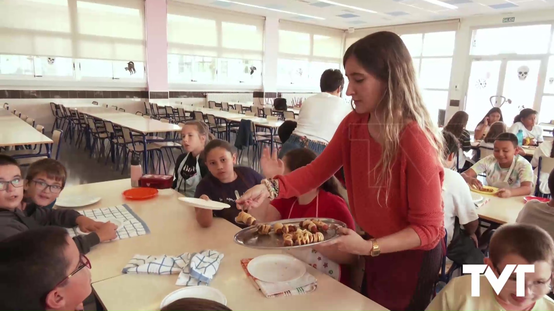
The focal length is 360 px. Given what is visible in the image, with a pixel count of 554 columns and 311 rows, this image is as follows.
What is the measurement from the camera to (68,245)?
3.16 feet

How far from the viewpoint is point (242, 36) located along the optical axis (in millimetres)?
10930

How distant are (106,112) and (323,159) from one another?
22.0 feet

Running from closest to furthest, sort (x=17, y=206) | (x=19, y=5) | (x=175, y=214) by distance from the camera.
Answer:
(x=17, y=206) < (x=175, y=214) < (x=19, y=5)

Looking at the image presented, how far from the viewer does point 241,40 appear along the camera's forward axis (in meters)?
10.9

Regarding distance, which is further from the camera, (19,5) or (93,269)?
(19,5)

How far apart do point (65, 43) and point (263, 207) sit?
8533mm

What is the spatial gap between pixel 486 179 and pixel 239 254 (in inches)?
96.2

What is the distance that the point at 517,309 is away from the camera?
107cm

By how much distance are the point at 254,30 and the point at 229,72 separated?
5.11ft

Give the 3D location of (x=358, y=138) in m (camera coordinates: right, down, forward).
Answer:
(0.29, -0.06, 1.26)

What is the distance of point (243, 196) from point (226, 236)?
39 cm

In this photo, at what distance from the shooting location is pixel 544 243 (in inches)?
41.8

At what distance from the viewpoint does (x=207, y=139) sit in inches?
111

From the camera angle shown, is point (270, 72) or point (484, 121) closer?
point (484, 121)

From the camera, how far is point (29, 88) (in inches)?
316

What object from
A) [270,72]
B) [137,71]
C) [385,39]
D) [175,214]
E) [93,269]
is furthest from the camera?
[270,72]

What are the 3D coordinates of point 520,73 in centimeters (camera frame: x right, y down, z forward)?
(628, -211, 916)

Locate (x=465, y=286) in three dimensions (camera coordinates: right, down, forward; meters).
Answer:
(0.60, 0.41, 1.12)

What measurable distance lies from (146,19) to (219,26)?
217 centimetres

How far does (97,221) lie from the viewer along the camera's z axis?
1.61m

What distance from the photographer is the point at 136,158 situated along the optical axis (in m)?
2.37
